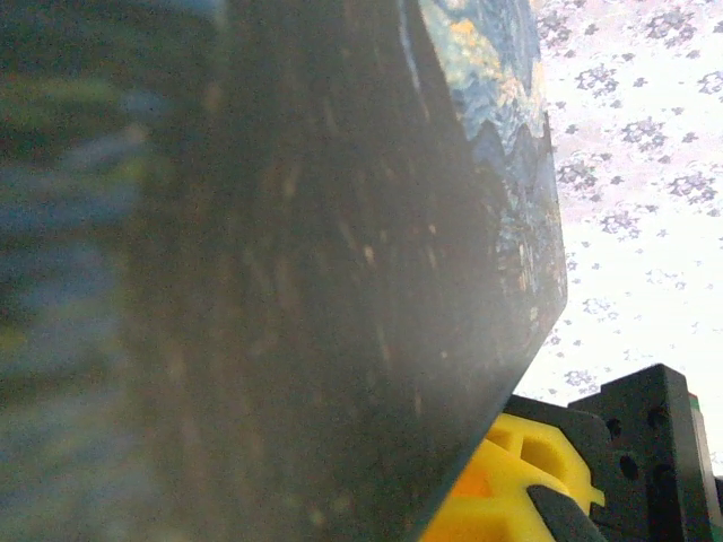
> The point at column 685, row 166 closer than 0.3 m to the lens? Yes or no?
no
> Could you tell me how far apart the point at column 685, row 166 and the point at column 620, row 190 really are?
0.072 m
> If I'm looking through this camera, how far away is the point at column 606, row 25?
0.527 m
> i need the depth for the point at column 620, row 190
0.565 m
